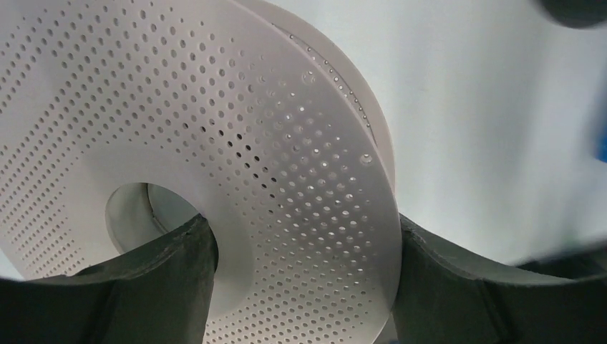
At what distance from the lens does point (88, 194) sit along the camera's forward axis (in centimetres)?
11.8

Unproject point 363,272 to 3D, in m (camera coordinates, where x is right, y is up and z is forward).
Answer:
(0.021, -0.036, 0.110)

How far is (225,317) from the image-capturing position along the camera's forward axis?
0.135m

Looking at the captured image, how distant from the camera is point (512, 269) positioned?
72 mm

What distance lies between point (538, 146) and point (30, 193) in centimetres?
41.9

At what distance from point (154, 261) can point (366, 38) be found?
0.720 ft

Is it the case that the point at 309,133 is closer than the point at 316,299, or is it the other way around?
the point at 309,133

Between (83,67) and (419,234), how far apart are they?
0.121 metres

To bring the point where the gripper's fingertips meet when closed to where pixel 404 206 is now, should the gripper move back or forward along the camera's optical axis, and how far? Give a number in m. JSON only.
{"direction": "forward", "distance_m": 0.161}

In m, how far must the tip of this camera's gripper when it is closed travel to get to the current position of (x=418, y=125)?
0.177

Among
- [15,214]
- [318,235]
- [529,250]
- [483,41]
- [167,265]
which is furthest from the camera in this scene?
[529,250]

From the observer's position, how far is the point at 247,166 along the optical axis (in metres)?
0.099

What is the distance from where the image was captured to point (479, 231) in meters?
0.353

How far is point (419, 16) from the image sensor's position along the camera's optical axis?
0.242m

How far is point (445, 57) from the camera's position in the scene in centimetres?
26.1

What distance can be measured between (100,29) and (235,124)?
0.047 metres

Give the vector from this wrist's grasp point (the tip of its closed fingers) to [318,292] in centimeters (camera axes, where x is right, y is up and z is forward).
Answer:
(0.7, -2.7, -3.2)

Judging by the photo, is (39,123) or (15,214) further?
(15,214)

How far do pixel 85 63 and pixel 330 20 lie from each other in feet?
0.574

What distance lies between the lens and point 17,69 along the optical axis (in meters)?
0.100

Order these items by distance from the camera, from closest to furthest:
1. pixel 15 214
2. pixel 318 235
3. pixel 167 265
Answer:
pixel 167 265
pixel 318 235
pixel 15 214

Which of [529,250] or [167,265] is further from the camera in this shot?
[529,250]

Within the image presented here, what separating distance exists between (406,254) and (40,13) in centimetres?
13.7

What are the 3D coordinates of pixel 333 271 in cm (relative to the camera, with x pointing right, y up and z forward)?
(1.0, -3.6, 11.2)

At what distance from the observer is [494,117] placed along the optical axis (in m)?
0.299

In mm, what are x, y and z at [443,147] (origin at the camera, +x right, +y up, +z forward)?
(132, 23, 295)

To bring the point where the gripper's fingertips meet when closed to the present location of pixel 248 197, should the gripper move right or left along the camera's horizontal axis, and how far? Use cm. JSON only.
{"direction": "left", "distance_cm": 1.8}
